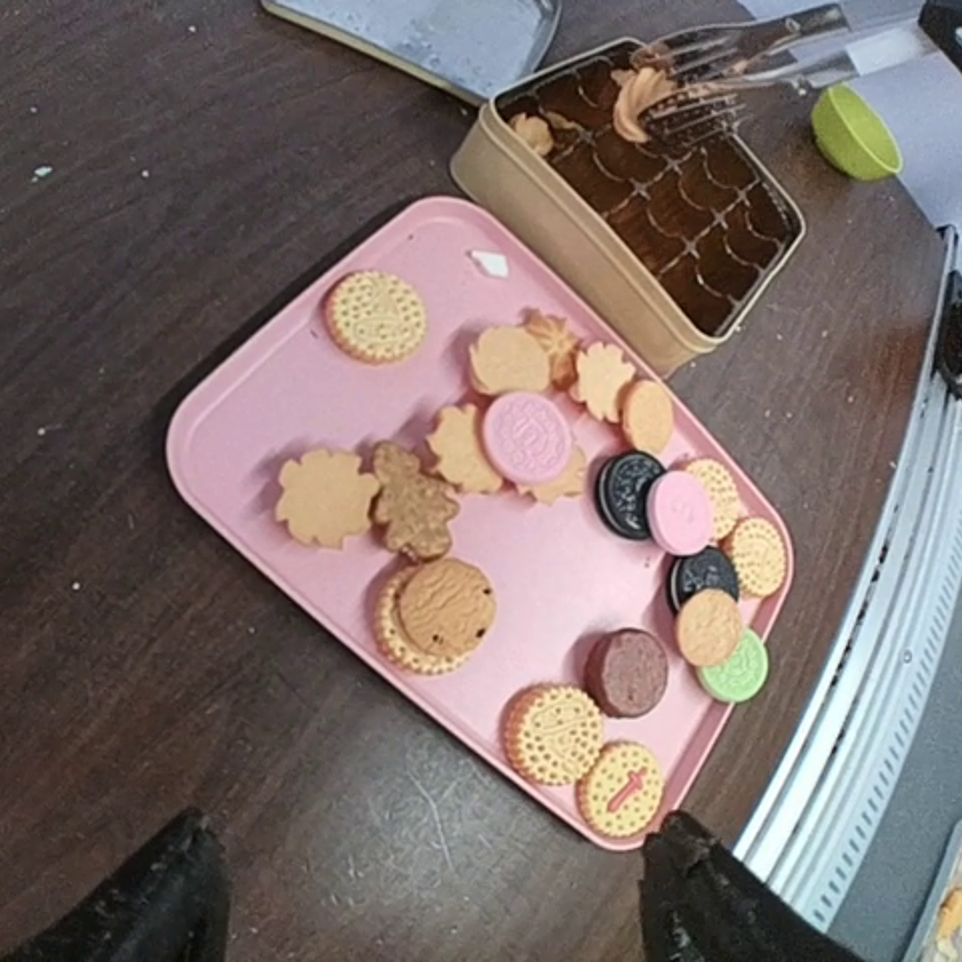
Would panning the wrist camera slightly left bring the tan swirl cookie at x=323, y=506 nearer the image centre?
Yes
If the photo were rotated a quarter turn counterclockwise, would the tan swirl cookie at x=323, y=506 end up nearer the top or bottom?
Bottom
